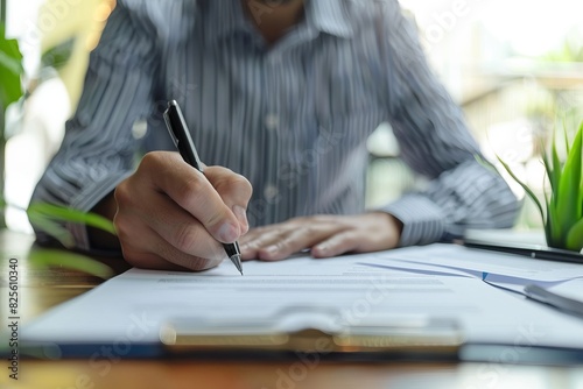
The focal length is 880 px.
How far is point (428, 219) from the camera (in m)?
0.795
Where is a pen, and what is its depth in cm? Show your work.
Pixel: (192, 158)
Opposite edges: (169, 103), (241, 275)
Apparent span = √((241 - 169)² + (275 - 103)²) = 186 px
Actual span ≈ 13.0 cm
Distance from the camera = focal length × actual span / apparent span = 880 × 13.0 / 186 = 61.5 cm
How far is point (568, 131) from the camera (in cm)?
71.9
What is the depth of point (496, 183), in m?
0.888
